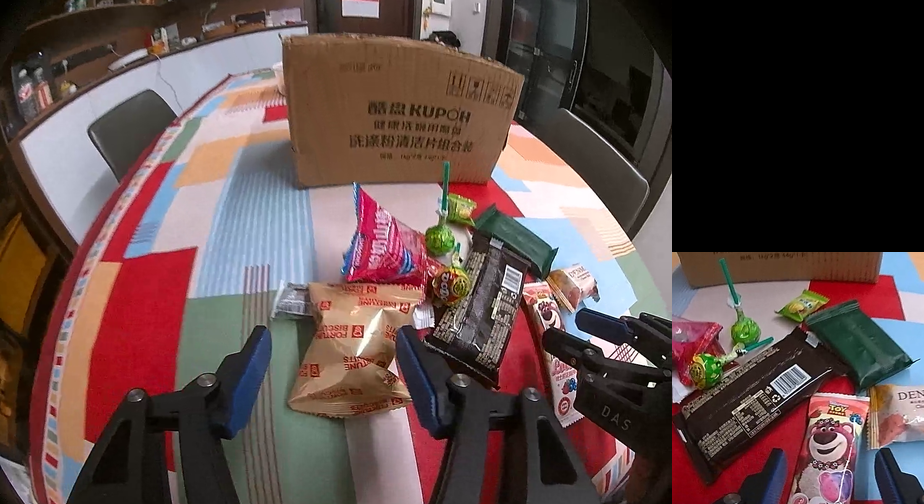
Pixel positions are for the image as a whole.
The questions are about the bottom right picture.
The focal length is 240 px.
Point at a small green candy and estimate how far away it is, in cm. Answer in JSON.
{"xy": [802, 305], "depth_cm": 20.2}
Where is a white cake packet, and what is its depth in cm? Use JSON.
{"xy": [912, 417], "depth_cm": 13.1}
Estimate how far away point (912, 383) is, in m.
0.175
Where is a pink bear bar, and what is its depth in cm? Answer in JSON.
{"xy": [823, 487], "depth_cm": 12.5}
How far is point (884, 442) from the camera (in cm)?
13.0
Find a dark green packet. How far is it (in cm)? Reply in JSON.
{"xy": [862, 344], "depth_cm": 18.1}
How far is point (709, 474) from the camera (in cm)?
13.1
